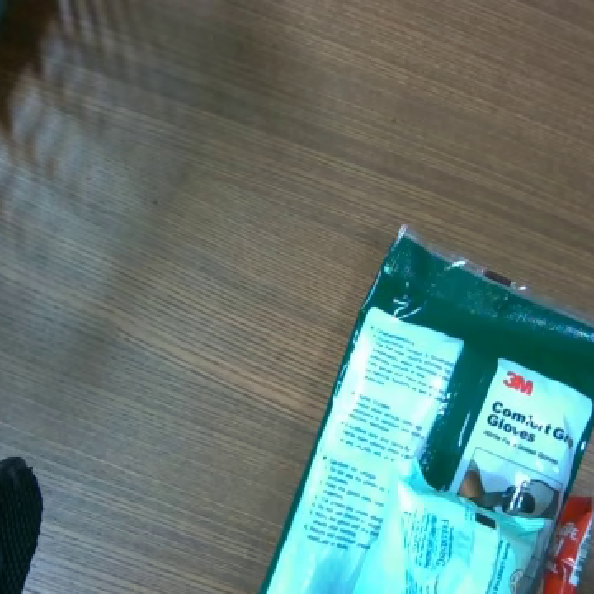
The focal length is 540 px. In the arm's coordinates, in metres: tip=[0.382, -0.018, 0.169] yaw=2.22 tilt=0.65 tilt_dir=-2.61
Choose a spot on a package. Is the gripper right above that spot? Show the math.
Package: pixel (474, 377)
Where the gripper would land: (285, 432)
Gap right in the picture ≈ 0.094 m
Gap up in the picture ≈ 0.029 m
Picture right, in the arm's axes = (cos(yaw), sin(yaw)) = (cos(2.22), sin(2.22)) = (-0.605, 0.797)
Picture up, in the arm's axes = (-sin(yaw), cos(yaw)) = (-0.797, -0.605)
Move = gap right × picture right + gap up × picture up = 0.094 × (-0.605, 0.797) + 0.029 × (-0.797, -0.605) = (-0.080, 0.057) m
New position = tip + move = (0.382, -0.018) + (-0.080, 0.057) = (0.302, 0.039) m
Length of the move = √((-0.080)² + 0.057²) = 0.098 m
Lined up (within 0.02 m)? 0.098 ≥ 0.02, so no
